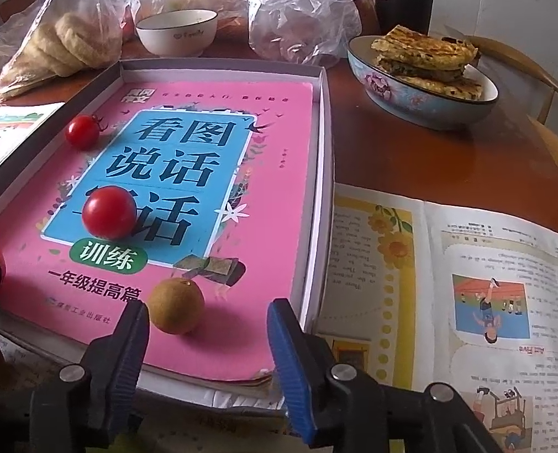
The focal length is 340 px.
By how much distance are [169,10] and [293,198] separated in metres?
0.408

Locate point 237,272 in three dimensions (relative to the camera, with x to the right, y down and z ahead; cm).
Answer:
(-2.1, 2.4, 17.4)

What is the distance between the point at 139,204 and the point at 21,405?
16.5 centimetres

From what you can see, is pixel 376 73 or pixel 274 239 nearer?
pixel 274 239

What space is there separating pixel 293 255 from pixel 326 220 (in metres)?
0.032

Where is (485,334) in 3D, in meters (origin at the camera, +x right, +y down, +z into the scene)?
(0.127, 0.062, 0.168)

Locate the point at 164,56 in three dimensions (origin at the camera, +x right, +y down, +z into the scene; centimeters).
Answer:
(-14.1, -22.4, 38.6)

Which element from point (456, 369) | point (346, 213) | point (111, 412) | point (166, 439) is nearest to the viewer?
point (111, 412)

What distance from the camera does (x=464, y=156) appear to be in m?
0.293

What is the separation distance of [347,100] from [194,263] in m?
0.256

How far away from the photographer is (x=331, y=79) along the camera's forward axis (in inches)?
14.77

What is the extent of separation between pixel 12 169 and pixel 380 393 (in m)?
0.268

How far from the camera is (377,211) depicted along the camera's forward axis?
0.229 m

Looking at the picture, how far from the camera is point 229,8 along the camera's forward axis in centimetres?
43.8

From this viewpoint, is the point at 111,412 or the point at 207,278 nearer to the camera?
the point at 111,412

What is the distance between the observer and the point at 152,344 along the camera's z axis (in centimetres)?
14.2

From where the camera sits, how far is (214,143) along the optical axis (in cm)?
25.5

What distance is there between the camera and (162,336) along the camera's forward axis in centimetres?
14.5

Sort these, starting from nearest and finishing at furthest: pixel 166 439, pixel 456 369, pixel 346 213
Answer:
pixel 166 439
pixel 456 369
pixel 346 213

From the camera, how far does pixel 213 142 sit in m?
0.257

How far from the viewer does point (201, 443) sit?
0.405ft

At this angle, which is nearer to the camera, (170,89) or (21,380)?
(21,380)

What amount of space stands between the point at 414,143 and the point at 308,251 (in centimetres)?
18.1
